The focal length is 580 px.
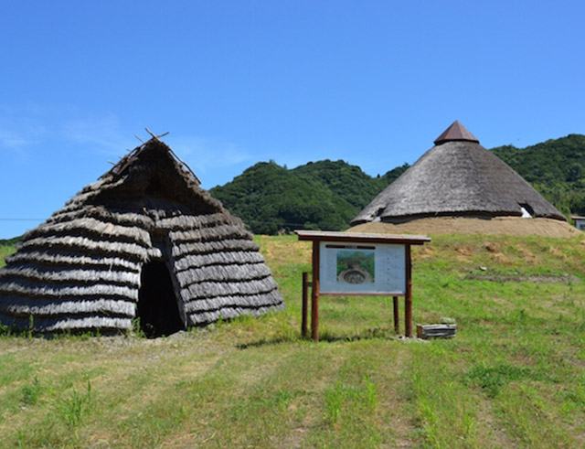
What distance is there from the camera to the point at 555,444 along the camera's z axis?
16.5 ft

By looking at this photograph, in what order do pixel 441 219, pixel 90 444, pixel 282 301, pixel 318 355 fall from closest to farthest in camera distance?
pixel 90 444, pixel 318 355, pixel 282 301, pixel 441 219

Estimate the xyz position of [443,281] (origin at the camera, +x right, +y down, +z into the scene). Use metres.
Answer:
(4.61, 1.73, 17.73)

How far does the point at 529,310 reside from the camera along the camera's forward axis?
44.9 ft

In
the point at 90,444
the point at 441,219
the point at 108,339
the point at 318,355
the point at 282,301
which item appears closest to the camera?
the point at 90,444

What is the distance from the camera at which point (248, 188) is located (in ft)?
173

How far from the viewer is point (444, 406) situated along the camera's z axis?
19.4 feet

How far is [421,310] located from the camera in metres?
13.5

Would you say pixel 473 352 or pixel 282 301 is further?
pixel 282 301

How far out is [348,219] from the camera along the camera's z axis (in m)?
48.6

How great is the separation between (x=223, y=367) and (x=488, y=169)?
28.5 m

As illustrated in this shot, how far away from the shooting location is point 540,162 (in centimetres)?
5966

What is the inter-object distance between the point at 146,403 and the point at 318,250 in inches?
172

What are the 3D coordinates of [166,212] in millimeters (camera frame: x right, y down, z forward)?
(-2534, -240, 11734)

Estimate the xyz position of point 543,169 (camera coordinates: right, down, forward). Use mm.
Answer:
(25285, -5527, 58656)

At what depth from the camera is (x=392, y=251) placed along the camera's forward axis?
10.3 metres

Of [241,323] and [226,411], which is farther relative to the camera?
[241,323]

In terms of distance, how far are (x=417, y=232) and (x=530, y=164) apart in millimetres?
35667

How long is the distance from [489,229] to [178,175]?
20.7 meters

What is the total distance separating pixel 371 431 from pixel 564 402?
2.39 m

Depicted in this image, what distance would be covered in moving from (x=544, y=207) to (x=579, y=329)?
23369 millimetres

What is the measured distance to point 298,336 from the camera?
399 inches
